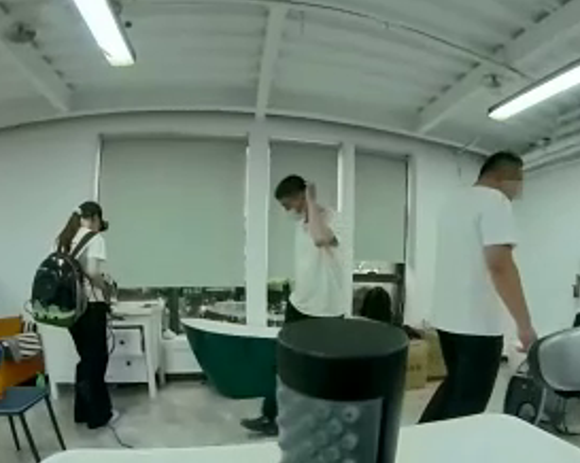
distance from the spot at pixel (226, 251) to the dark green tub at (236, 353) is roughly 1.17 m
distance from the spot at pixel (345, 190) to the spot at pixel (360, 94) is roughly 0.93 m
distance from the spot at pixel (476, 147) to the spot at pixel (177, 75) is roughly 3.14 m
distance from the spot at pixel (428, 340) to the spot at pixel (126, 434) is roughly 2.63 m
Seen from the camera, of the dark green tub at (236, 353) and the spot at pixel (177, 75) the further one is the spot at pixel (177, 75).
The spot at pixel (126, 434) is at a depth of 1.66 m.
The distance between the camera and the spot at pixel (428, 340) comes out to 2.72 m.
The spot at pixel (345, 190) is at a depth of 3.34 m.
